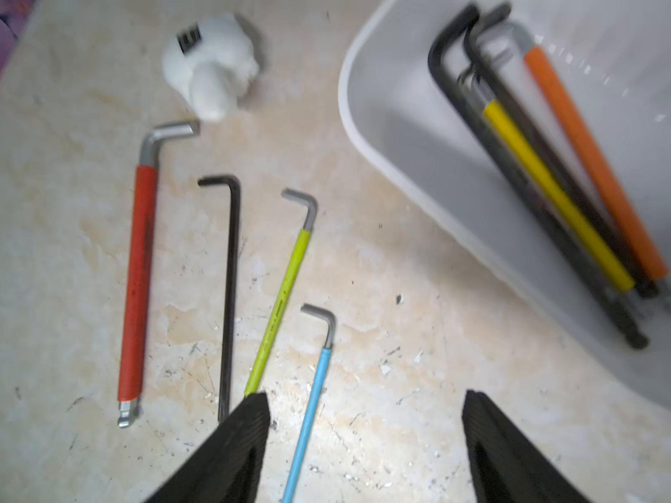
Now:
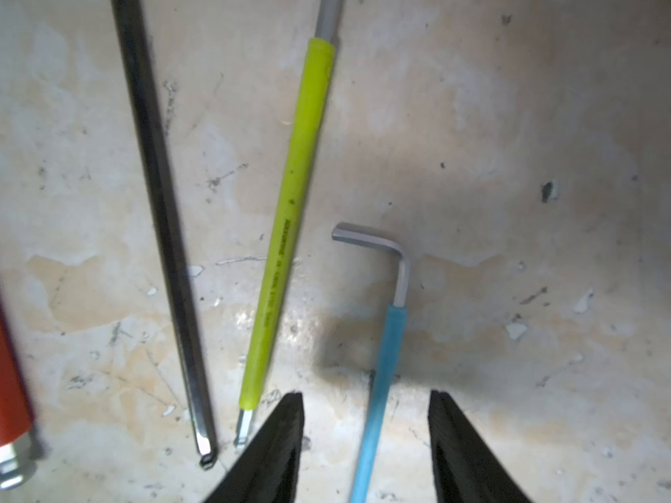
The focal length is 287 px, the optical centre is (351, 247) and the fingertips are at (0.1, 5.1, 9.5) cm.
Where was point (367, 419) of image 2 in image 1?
[306, 413]
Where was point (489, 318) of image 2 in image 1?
[372, 361]
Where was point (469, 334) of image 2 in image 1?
[362, 368]
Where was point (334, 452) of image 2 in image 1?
[288, 433]
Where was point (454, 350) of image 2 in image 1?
[354, 377]
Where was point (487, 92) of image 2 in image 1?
[372, 253]
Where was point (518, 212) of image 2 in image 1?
[385, 307]
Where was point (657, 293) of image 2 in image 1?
[454, 357]
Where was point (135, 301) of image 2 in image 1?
[207, 332]
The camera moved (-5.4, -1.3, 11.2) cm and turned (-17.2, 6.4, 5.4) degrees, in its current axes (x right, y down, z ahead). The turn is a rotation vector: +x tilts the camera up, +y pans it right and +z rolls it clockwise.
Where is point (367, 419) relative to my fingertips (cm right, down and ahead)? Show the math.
Same point in image 1: (306, 413)
Lens distortion: small
Without the rotation = (306, 413) rotated by (17.2, -6.4, -5.4) degrees = (290, 319)
Disparity in y = 319 - 419 = -100 px
Pixels from centre = 319 - 247 = 72 px
Depth = (focal length * move down - pixels from centre * move ahead) / disparity = (287 * (-1.3) - 72 * 11.2) / (-100) = (-373.1 - 806.4) / (-100) = -1179.5 / (-100) = 11.8 cm
Right of the camera: about 0.6 cm
Down from the camera: about 6.6 cm
Offset = (right, down, depth) - fingertips = (0.6, 6.6, 11.8) - (0.1, 5.1, 9.5) = (0.5, 1.5, 2.3) cm
Would the fingertips close on that exact spot? no
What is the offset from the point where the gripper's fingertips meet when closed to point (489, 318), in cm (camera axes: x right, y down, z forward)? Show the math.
Same point in image 1: (372, 361)
Lens distortion: small
Without the rotation = (372, 361) rotated by (17.2, -6.4, -5.4) degrees = (345, 268)
Disparity in x = 345 - 489 = -144 px
Pixels from centre = 345 - 351 = -6 px
Depth = (focal length * move right - pixels from centre * move ahead) / disparity = (287 * (-5.4) - (-6) * 11.2) / (-144) = (-1549.8 - (-67.2)) / (-144) = -1482.6 / (-144) = 10.3 cm
Right of the camera: about 4.9 cm
Down from the camera: about 2.4 cm
Offset = (right, down, depth) - fingertips = (4.9, 2.4, 10.3) - (0.1, 5.1, 9.5) = (4.8, -2.7, 0.8) cm
Would the fingertips close on that exact spot? no
